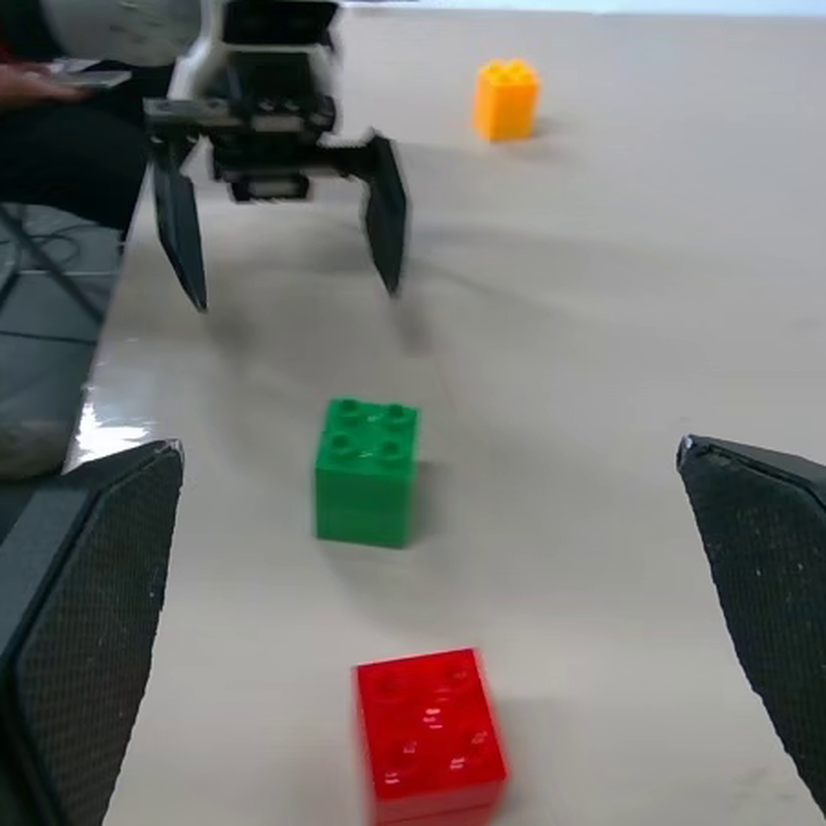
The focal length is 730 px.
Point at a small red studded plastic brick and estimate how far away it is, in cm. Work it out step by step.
Position in the image: (424, 733)
Opposite edges: (363, 749), (497, 734)
Apparent size = √((497 − 363)² + (749 − 734)²) = 135 px
Physical size ≈ 2.9 cm
Depth = focal length × physical size / apparent size = 730 × 2.9 / 135 = 15.7 cm
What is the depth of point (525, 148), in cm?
46.4
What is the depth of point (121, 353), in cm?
30.5
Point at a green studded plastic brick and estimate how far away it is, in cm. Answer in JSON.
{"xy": [368, 470], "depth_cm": 21.4}
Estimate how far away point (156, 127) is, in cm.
29.2
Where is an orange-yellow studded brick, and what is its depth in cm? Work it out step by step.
Position in the image: (508, 101)
Opposite edges: (507, 61), (507, 141)
Apparent size = 141 − 61 = 80 px
Physical size ≈ 4.9 cm
Depth = focal length × physical size / apparent size = 730 × 4.9 / 80 = 44.7 cm
